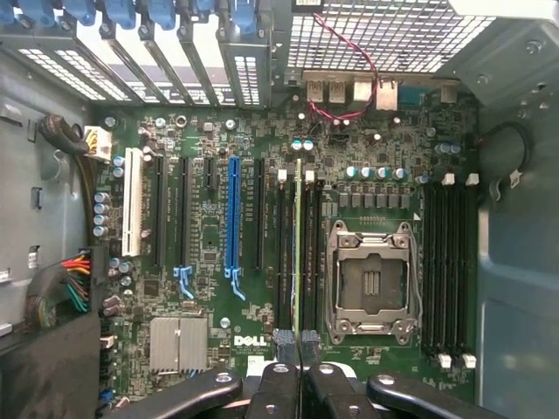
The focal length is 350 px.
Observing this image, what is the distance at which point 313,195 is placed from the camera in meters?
0.285

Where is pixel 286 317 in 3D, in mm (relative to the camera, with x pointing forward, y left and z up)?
(283, -7, -85)

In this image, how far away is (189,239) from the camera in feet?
0.934

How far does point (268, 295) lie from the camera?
286 millimetres

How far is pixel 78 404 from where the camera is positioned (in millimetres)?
230

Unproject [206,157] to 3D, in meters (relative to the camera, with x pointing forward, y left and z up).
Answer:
(0.284, 0.060, 0.046)

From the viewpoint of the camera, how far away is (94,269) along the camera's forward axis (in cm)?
26.2

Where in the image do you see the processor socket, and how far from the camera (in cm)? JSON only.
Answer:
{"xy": [370, 280], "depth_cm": 28.6}

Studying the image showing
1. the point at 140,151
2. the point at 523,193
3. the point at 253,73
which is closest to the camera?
the point at 253,73

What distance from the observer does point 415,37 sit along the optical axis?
20.7 cm

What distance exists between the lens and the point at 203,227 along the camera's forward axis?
0.937 feet

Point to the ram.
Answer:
[299, 236]

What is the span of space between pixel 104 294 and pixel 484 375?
0.316 m

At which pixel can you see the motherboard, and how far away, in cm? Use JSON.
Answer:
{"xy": [210, 252], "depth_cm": 28.5}

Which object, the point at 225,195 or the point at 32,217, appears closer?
the point at 32,217

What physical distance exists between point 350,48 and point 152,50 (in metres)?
0.122

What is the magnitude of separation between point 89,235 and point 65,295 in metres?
0.059

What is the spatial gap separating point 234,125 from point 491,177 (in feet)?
0.702

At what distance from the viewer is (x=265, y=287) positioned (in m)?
0.286

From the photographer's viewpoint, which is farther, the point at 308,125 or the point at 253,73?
the point at 308,125
